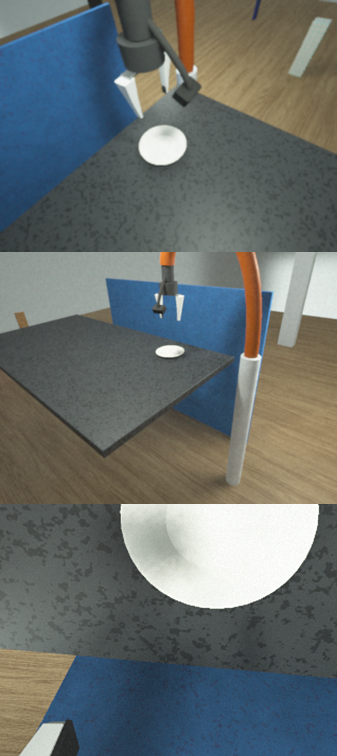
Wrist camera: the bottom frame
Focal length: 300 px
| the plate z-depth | 231 millimetres |
